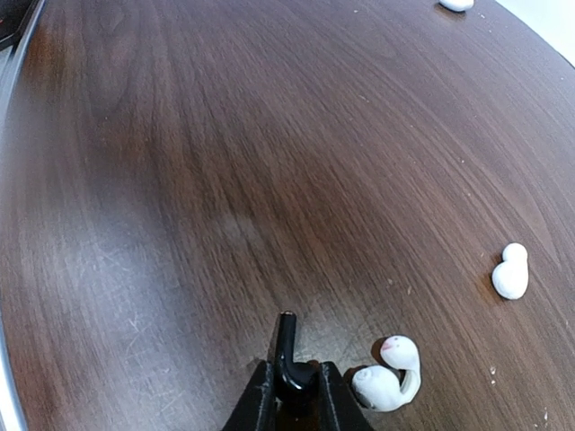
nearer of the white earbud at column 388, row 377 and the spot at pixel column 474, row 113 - The white earbud at column 388, row 377.
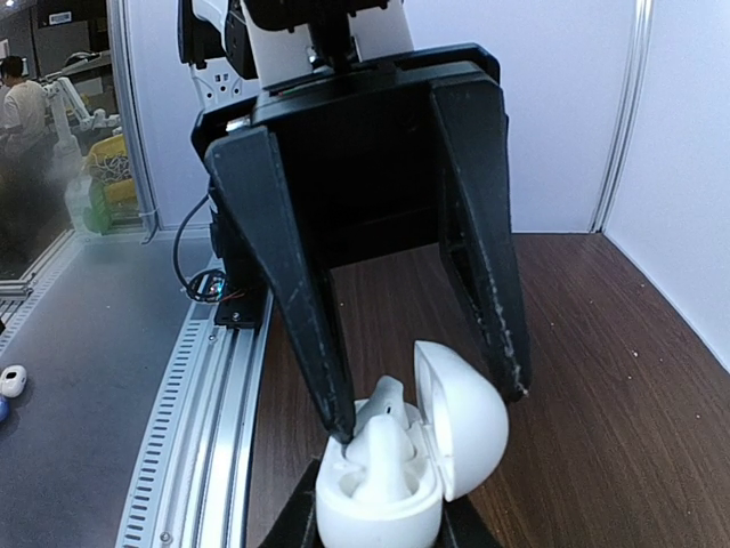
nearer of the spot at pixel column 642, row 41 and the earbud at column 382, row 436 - The earbud at column 382, row 436.
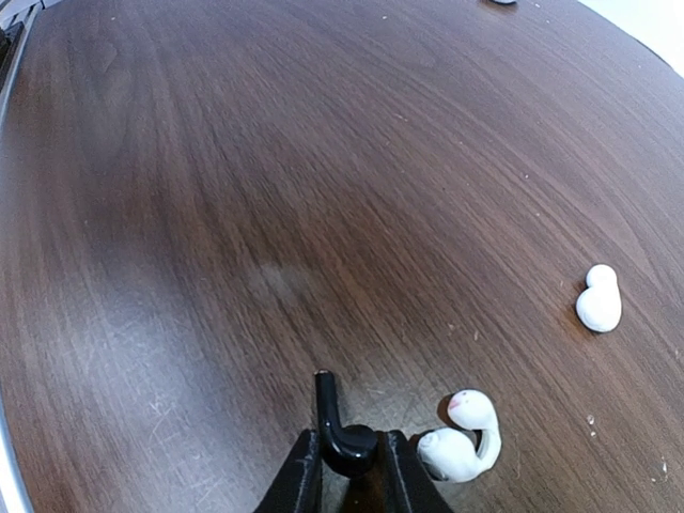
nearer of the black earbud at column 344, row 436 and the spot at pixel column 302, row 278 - The black earbud at column 344, row 436.
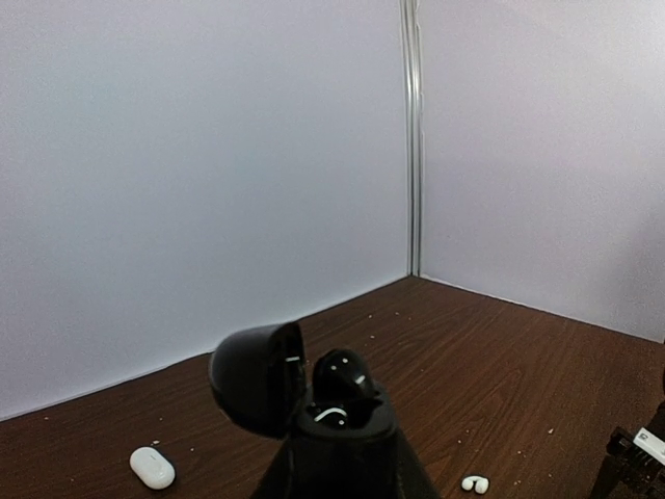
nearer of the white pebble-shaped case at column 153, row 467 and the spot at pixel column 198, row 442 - The white pebble-shaped case at column 153, row 467.
